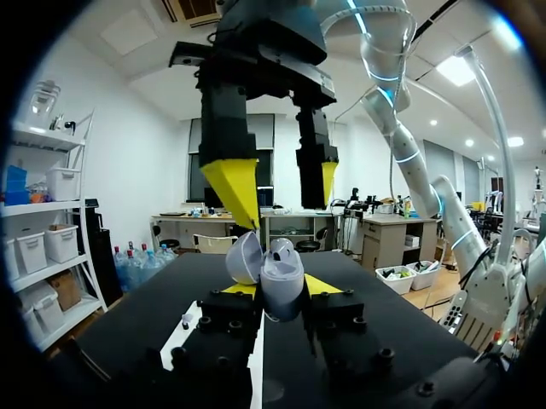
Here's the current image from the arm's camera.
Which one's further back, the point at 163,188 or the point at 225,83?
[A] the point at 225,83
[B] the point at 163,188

B

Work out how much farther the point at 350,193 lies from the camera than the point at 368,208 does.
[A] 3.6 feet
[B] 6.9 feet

A

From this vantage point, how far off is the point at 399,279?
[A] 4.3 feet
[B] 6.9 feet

A

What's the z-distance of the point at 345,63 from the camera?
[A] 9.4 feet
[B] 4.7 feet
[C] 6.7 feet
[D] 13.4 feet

B

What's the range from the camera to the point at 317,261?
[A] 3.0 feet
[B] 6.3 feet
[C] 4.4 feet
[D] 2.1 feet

D

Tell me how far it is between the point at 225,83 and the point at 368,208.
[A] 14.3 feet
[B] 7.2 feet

B

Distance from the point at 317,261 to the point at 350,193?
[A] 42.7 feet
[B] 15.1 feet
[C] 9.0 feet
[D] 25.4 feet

C

